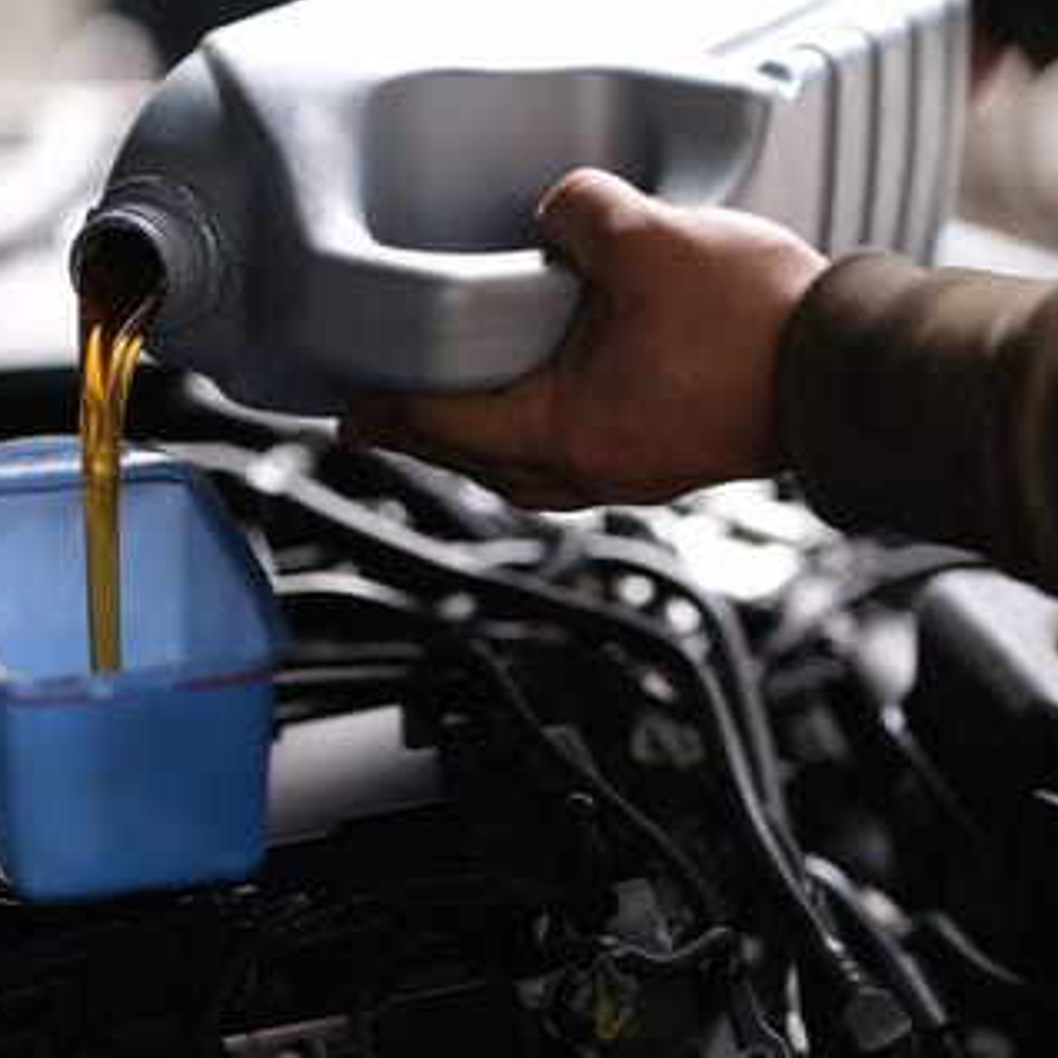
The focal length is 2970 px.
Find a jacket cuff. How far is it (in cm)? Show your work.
Position in the image: (883, 400)
Endpoints: (860, 254), (906, 530)
Apparent size = √((906 − 860)² + (530 − 254)²) = 280 px
Physical size ≈ 9.7 cm
Distance = focal length × physical size / apparent size = 2970 × 9.7 / 280 = 102.9 cm
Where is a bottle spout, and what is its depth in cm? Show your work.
Position in the image: (151, 251)
Endpoints: (81, 227), (221, 277)
Apparent size = √((221 − 81)² + (277 − 227)²) = 149 px
Physical size ≈ 5.4 cm
Distance = focal length × physical size / apparent size = 2970 × 5.4 / 149 = 107.6 cm
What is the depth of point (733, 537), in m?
1.45
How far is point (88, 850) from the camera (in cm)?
101.1
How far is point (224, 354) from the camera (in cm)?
110.6
